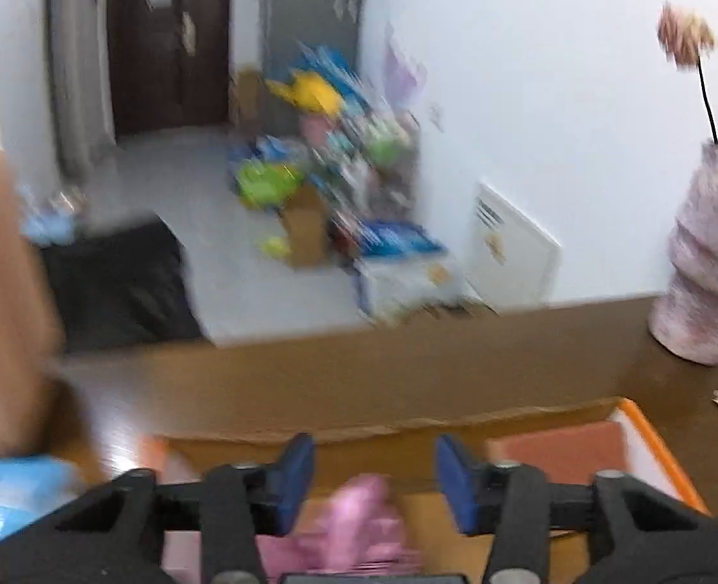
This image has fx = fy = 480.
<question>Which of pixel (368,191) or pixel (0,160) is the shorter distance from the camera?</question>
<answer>Pixel (0,160).</answer>
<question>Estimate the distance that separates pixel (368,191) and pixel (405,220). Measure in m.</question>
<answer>About 0.20 m.</answer>
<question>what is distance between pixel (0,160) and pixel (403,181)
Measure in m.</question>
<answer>About 1.81 m.</answer>
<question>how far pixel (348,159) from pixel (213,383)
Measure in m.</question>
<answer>About 1.76 m.</answer>
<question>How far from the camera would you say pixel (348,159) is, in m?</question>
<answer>About 2.04 m.</answer>
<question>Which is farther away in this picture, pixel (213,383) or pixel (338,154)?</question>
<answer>Pixel (338,154).</answer>
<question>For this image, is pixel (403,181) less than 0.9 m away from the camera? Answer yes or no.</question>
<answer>No.</answer>
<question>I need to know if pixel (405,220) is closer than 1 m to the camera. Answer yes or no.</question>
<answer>No.</answer>
